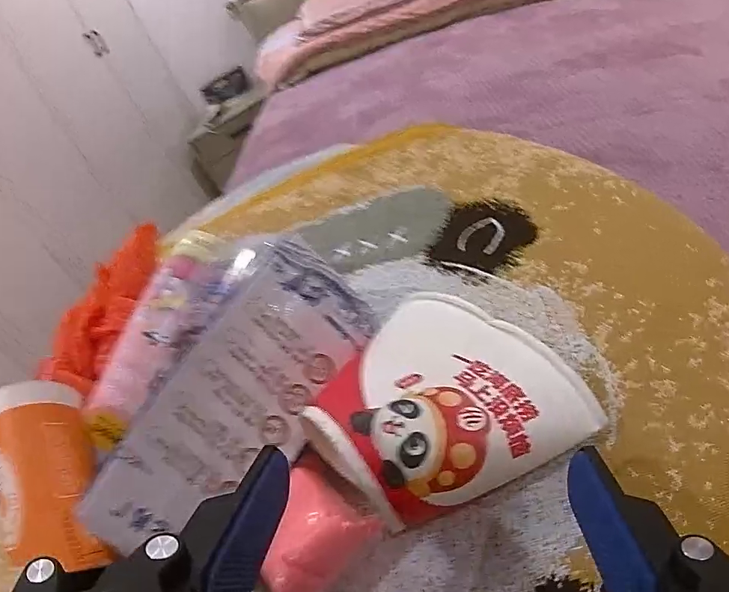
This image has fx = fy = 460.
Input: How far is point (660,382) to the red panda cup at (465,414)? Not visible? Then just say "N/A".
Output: About 2.8 inches.
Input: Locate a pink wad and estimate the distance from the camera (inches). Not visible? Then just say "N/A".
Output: (313,543), 5.0 inches
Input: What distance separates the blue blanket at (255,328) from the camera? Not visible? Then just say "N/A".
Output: N/A
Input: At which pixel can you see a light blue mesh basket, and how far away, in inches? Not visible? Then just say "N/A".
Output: N/A
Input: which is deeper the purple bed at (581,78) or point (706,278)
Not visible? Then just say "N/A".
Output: The purple bed at (581,78).
